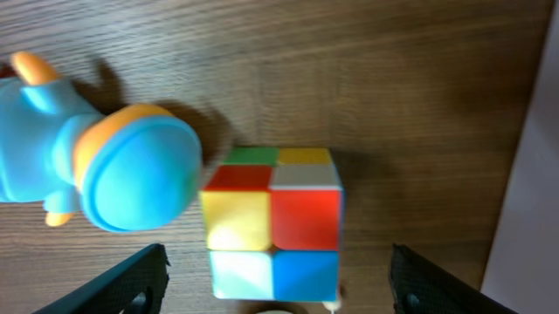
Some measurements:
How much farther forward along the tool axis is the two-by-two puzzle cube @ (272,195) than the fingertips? Still 1.1 cm.
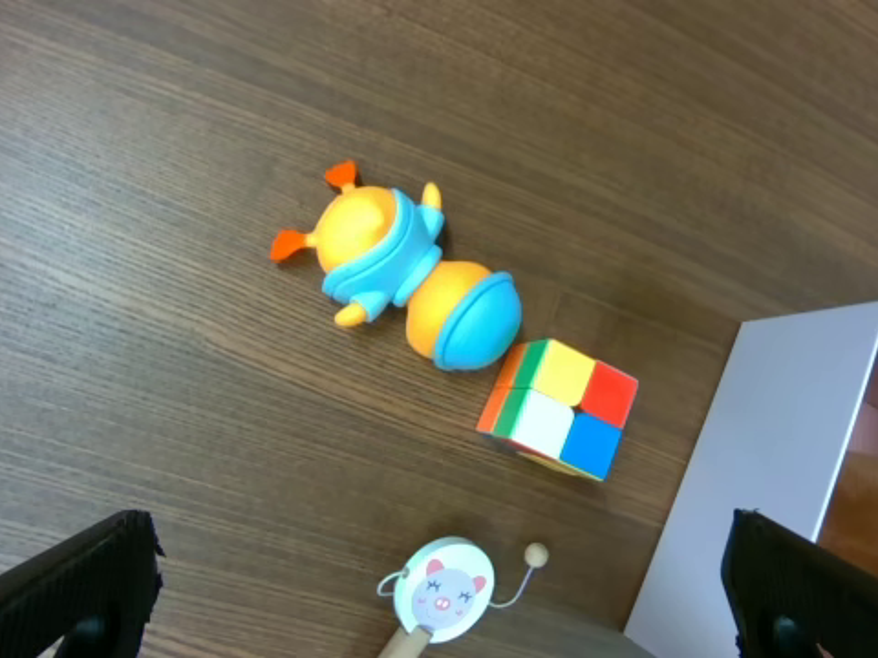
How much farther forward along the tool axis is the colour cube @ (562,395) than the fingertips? Still 15.5 cm.
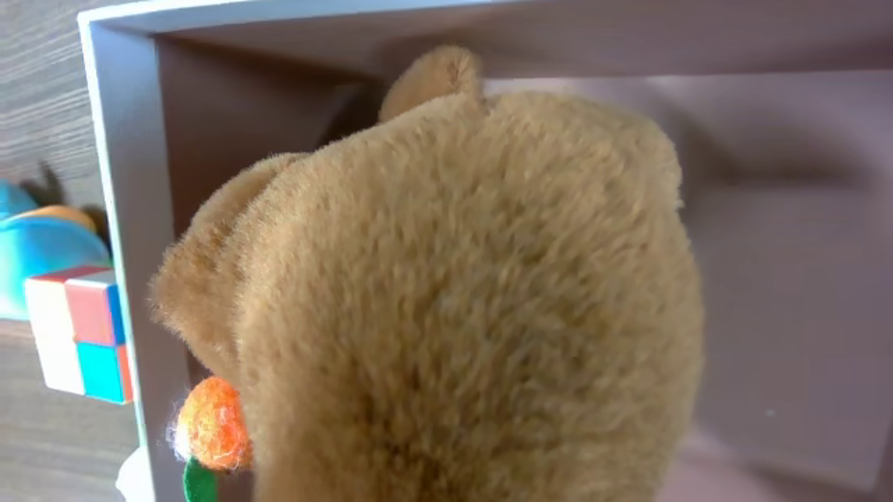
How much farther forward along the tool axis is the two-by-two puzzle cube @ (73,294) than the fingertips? Still 8.2 cm.
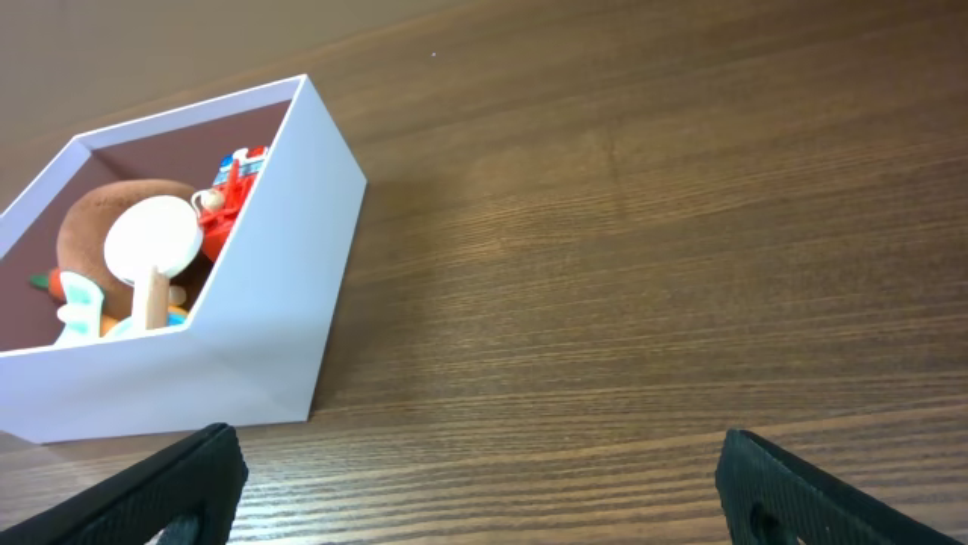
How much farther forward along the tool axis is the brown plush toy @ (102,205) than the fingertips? Still 19.0 cm.
